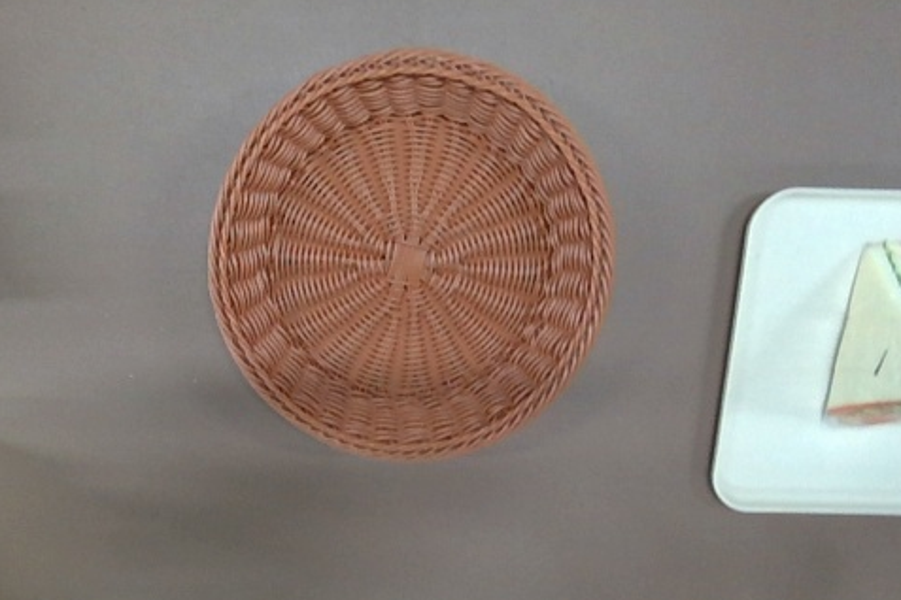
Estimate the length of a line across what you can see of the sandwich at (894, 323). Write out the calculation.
Actual size ≈ 14.1 cm
Opposite edges: (894, 242), (894, 419)
Apparent size = 419 − 242 = 177 px
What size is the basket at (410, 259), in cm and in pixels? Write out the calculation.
Actual size ≈ 29.1 cm
Opposite edges: (393, 458), (430, 52)
Apparent size = √((430 − 393)² + (458 − 52)²) = 408 px
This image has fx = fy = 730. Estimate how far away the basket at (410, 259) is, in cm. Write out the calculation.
Depth = focal length × actual size / apparent size = 730 × 29.1 / 408 = 52.1 cm
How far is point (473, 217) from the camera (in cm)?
55.8
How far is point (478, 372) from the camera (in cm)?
58.7
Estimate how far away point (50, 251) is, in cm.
58.7
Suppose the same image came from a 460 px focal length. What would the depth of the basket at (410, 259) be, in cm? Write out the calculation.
Depth = focal length × actual size / apparent size = 460 × 29.1 / 408 = 32.8 cm
